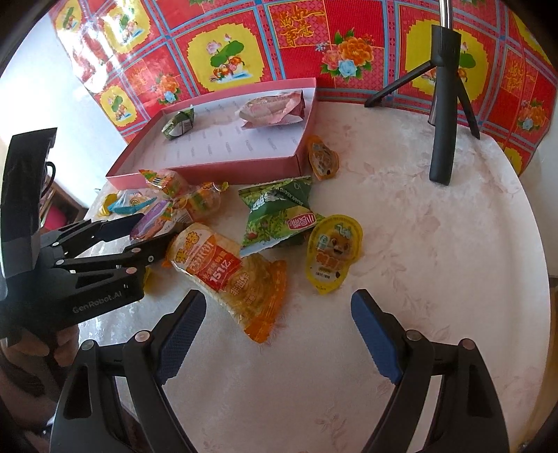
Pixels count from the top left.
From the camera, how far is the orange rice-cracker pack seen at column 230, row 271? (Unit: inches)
5.0
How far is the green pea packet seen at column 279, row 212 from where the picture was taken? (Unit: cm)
13.2
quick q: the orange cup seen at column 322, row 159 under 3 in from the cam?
No.
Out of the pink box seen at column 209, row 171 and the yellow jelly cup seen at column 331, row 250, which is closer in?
yellow jelly cup
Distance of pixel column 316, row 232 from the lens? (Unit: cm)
12.8
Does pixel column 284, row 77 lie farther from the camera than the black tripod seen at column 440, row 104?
Yes.
